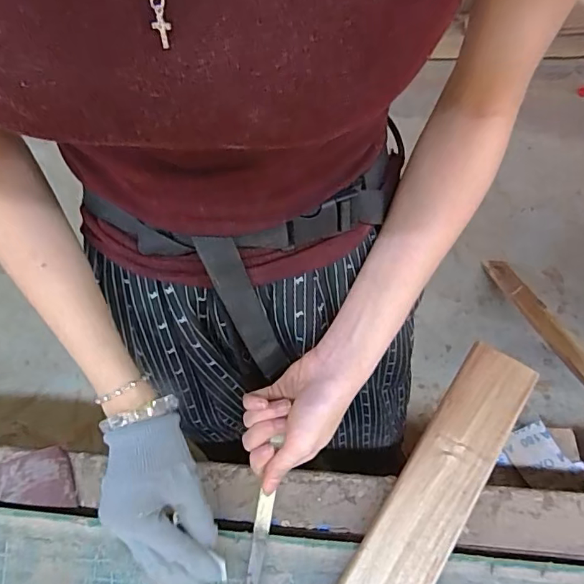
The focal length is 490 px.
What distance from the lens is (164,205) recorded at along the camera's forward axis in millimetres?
294

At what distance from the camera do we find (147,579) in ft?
1.209

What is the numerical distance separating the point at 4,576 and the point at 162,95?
409 mm

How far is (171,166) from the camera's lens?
0.873ft

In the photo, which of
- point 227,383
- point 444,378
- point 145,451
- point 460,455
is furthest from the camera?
point 444,378

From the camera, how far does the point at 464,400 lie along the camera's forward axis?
0.407 m

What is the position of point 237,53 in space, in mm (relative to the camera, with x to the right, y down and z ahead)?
(-18, -75, 162)

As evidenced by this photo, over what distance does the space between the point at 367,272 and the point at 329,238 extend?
0.040 metres

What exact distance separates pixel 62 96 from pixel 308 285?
215 mm

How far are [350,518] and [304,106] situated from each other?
13.64 inches

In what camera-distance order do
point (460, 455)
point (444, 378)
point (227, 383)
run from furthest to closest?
point (444, 378) > point (227, 383) > point (460, 455)

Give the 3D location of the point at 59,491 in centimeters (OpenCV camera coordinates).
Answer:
(-20.3, 17.5, 41.3)

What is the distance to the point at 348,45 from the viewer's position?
0.531 ft

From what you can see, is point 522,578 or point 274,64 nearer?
point 274,64

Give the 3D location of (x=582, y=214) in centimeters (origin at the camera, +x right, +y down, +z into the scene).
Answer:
(82.6, -21.3, 142.6)

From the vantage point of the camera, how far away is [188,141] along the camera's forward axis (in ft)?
0.647

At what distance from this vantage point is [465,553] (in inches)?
14.29

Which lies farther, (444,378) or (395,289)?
(444,378)

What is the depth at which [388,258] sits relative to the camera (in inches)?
13.59

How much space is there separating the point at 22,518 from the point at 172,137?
0.362 metres

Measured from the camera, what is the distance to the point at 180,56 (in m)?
0.162

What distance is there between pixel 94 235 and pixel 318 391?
0.195m
